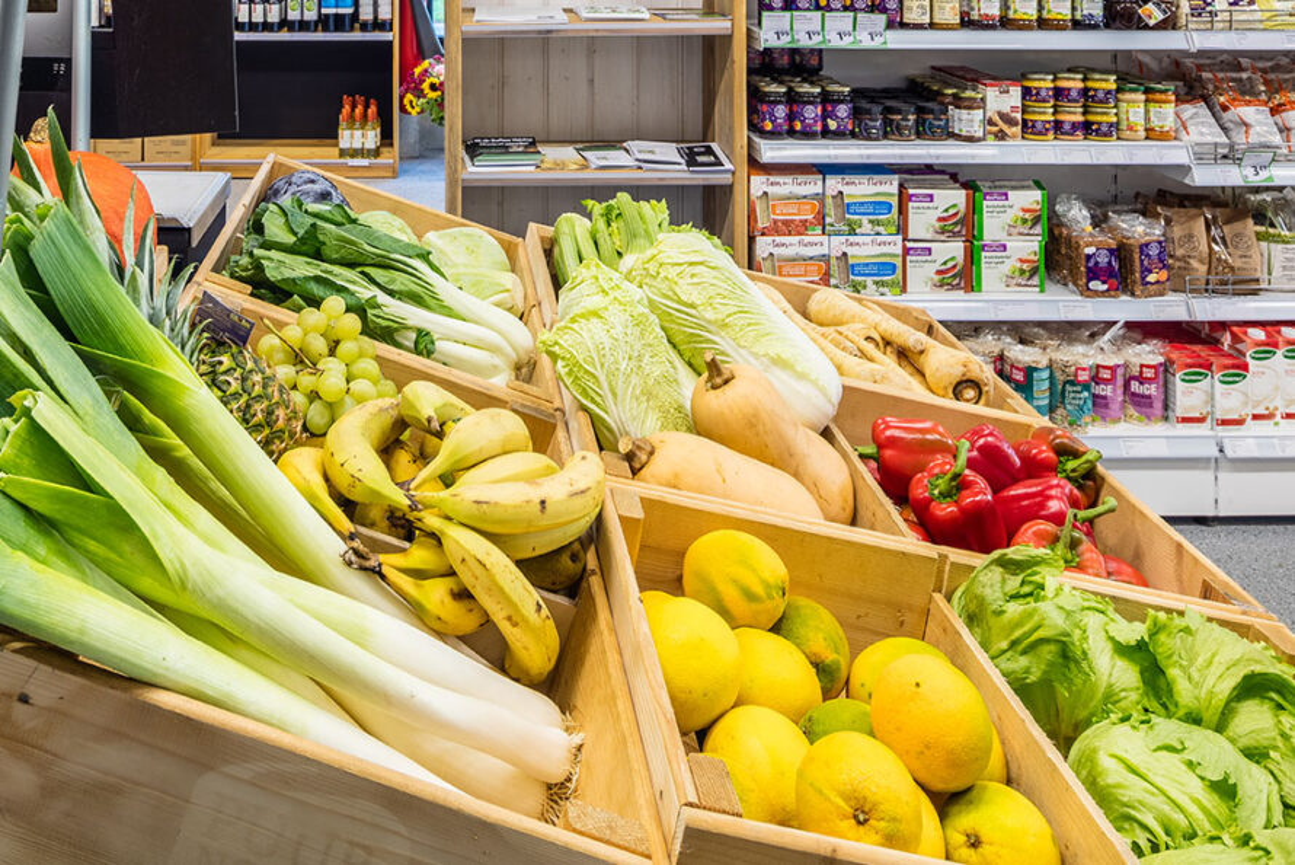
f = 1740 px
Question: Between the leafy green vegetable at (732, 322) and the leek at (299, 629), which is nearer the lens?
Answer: the leek

